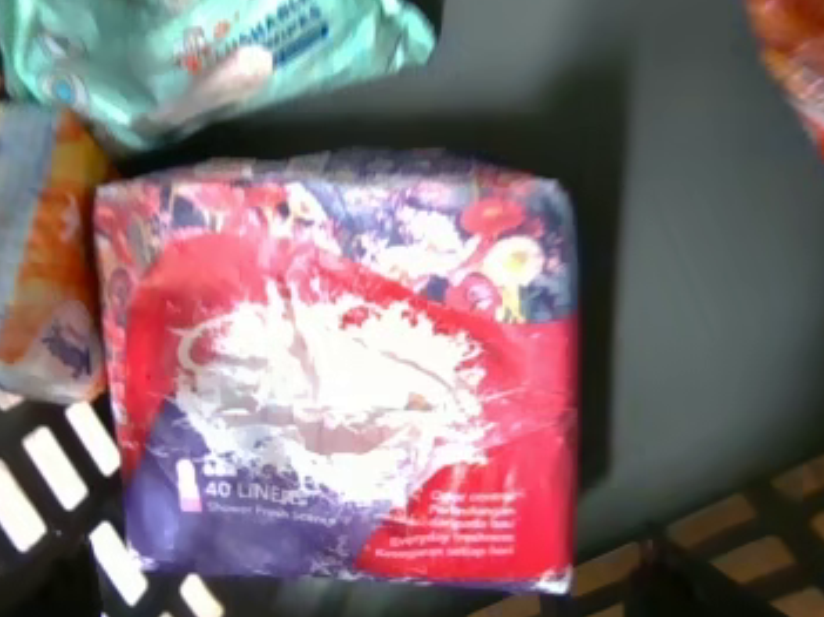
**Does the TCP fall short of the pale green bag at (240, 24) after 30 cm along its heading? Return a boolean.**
False

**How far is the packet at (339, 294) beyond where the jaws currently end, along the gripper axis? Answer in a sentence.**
In the pointing direction, the distance still to close between the jaws and the packet at (339, 294) is 10.7 cm.

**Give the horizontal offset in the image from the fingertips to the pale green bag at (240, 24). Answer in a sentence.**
For the fingers to line up with the pale green bag at (240, 24), the hand should shift 3.0 cm to the left.

